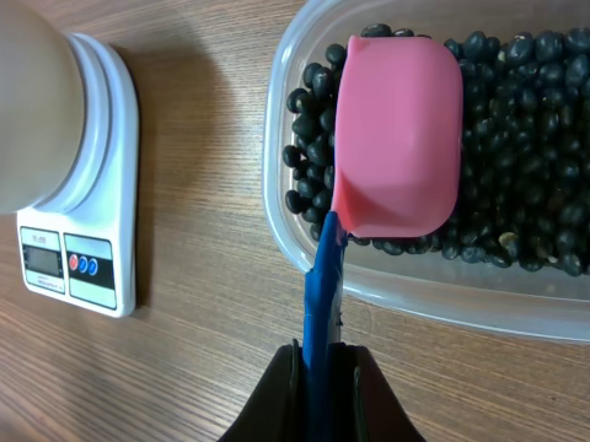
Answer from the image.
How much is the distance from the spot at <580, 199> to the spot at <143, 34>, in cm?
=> Approx. 31.7 centimetres.
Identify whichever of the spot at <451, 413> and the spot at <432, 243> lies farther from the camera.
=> The spot at <451, 413>.
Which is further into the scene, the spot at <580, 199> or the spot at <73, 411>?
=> The spot at <73, 411>.
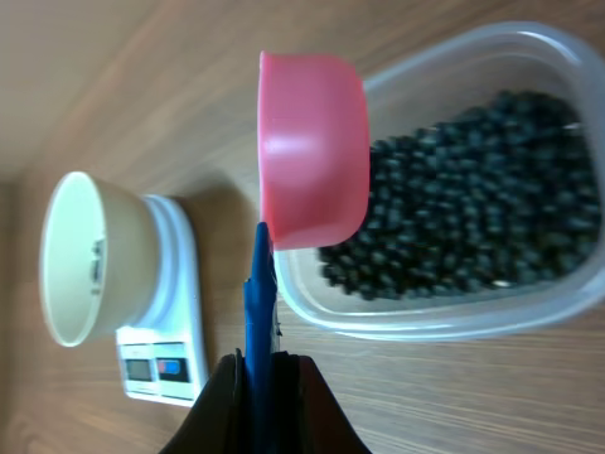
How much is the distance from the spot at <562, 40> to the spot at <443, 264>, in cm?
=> Approx. 10.5 centimetres.
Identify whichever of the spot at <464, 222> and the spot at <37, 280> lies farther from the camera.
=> The spot at <37, 280>.
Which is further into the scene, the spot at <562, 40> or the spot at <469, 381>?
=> The spot at <469, 381>.
